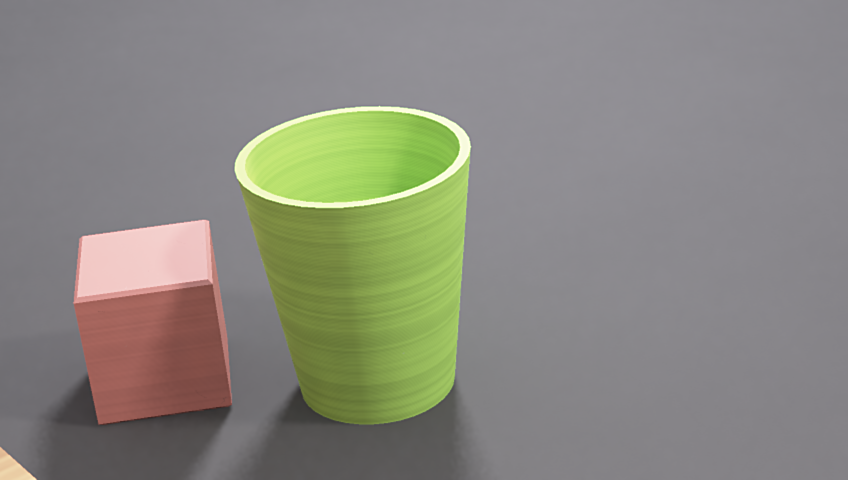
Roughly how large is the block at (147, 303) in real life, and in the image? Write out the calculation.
Physical size ~ 6.2 cm
Endpoints: (137, 229), (164, 415)
Size in the image = sqrt((164 - 137)**2 + (415 - 229)**2) = 188 px
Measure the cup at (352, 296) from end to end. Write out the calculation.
Physical size ~ 10.1 cm
Endpoints: (352, 108), (352, 423)
Size in the image = 423 - 108 = 315 px
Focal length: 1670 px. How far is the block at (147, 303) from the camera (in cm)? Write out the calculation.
Depth = focal length * physical size / size in the image = 1670 * 6.2 / 188 = 55.1 cm
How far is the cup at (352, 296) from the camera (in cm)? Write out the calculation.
Depth = focal length * physical size / size in the image = 1670 * 10.1 / 315 = 53.5 cm
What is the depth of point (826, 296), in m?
0.570
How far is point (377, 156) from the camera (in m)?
0.542
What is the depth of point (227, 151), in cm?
71.9
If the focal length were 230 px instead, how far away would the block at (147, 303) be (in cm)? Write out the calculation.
Depth = focal length * physical size / size in the image = 230 * 6.2 / 188 = 7.6 cm
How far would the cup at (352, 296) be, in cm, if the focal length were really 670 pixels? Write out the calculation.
Depth = focal length * physical size / size in the image = 670 * 10.1 / 315 = 21.5 cm
